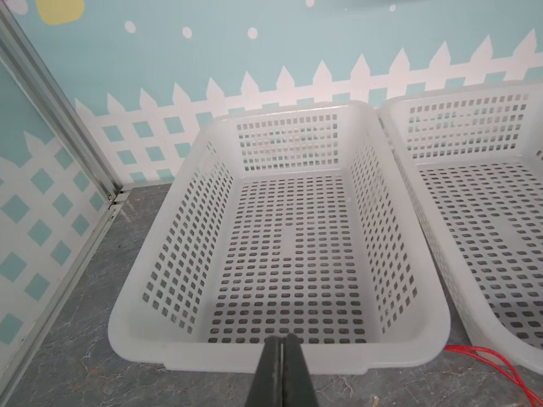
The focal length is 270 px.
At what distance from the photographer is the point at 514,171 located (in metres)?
0.393

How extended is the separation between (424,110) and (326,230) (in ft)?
0.730

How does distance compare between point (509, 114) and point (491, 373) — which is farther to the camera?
point (509, 114)

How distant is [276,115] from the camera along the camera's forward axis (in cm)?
42.9

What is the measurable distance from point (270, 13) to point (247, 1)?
34mm

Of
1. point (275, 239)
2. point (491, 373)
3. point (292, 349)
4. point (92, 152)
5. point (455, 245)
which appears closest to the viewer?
point (292, 349)

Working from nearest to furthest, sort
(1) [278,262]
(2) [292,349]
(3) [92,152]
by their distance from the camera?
1. (2) [292,349]
2. (1) [278,262]
3. (3) [92,152]

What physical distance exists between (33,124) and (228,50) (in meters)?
0.333

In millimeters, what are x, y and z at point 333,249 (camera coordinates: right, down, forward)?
(82, 56, 356)

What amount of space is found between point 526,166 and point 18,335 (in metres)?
0.772

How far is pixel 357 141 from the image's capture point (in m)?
0.407

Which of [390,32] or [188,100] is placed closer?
[390,32]

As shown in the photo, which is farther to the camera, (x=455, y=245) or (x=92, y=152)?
(x=92, y=152)

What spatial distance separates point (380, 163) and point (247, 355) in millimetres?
231

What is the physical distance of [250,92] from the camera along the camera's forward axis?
1.487 ft

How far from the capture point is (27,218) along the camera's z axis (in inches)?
16.79

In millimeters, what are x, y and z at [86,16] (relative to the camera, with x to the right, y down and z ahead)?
(-265, -252, 394)

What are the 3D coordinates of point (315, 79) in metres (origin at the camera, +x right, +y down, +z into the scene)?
(0.071, -0.187, 0.434)

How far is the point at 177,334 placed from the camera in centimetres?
28.4

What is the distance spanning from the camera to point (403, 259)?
237mm

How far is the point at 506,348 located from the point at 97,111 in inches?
23.79

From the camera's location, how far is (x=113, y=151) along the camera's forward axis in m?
0.541

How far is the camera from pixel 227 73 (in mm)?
435
